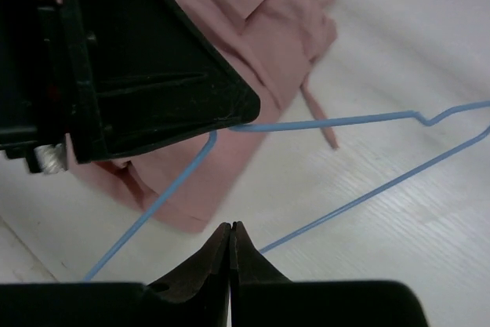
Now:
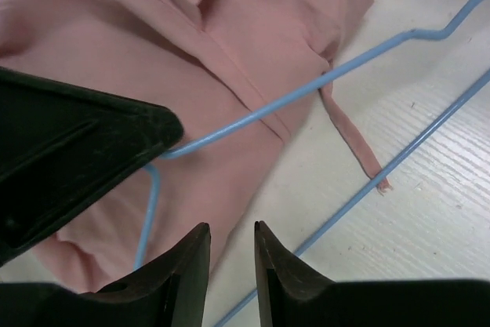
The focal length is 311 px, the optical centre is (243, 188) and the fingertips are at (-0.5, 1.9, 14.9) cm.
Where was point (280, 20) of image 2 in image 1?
[288, 38]
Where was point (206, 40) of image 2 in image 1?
[242, 41]
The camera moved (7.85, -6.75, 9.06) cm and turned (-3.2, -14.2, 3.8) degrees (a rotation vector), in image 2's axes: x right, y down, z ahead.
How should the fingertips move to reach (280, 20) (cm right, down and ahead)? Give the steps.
In image 1: (288, 38)
Lens distortion: small
Without the rotation = (288, 38) rotated by (3.2, 14.2, -3.8) degrees = (362, -1)
Shift in x = 362 − 280 = 82 px
Pixels from centre = 362 − 243 = 119 px
Depth = (focal length × move right − pixels from centre × move ahead) / shift = (311 × 7.85 − 119 × 9.06) / 82 = (2441.35 − 1078.14) / 82 = 1363.21 / 82 = 16.6 cm
Right of the camera = (x − centre x) × depth / focal length = (280 − 243) × 16.6 / 311 = 2.0 cm
Down from the camera = (y − centre y) × depth / focal length = (20 − 188) × 16.6 / 311 = -9.0 cm
From the fingertips = (right, down, depth) − fingertips = (2.0, -9.0, 16.6) − (-0.5, 1.9, 14.9) = (2.5, -10.9, 1.7) cm
Would closing now pinch that exact spot? no
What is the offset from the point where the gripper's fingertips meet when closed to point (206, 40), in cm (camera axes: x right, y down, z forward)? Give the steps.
In image 1: (242, 41)
Lens distortion: small
Without the rotation = (242, 41) rotated by (3.2, 14.2, -3.8) degrees = (311, 13)
Shift in x = 311 − 206 = 105 px
Pixels from centre = 311 − 243 = 68 px
Depth = (focal length × move right − pixels from centre × move ahead) / shift = (311 × 7.85 − 68 × 9.06) / 105 = (2441.35 − 616.08) / 105 = 1825.27 / 105 = 17.4 cm
Right of the camera = (x − centre x) × depth / focal length = (206 − 243) × 17.4 / 311 = -2.1 cm
Down from the camera = (y − centre y) × depth / focal length = (40 − 188) × 17.4 / 311 = -8.3 cm
From the fingertips = (right, down, depth) − fingertips = (-2.1, -8.3, 17.4) − (-0.5, 1.9, 14.9) = (-1.6, -10.2, 2.5) cm
Would closing now pinch that exact spot? no
